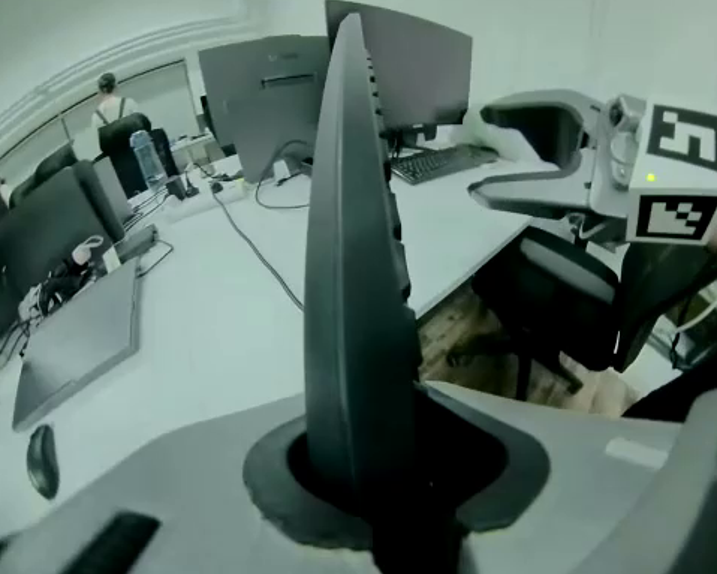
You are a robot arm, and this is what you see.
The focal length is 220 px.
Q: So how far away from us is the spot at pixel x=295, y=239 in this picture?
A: Close to 40.7 centimeters.
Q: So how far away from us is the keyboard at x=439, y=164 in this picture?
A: Close to 59.9 centimeters.
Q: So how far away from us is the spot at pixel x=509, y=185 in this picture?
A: Close to 13.6 centimeters.
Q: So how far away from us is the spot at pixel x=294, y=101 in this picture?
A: Close to 50.5 centimeters.
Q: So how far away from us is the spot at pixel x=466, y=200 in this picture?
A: Close to 48.4 centimeters.
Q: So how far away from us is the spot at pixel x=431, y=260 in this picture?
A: Close to 34.4 centimeters.
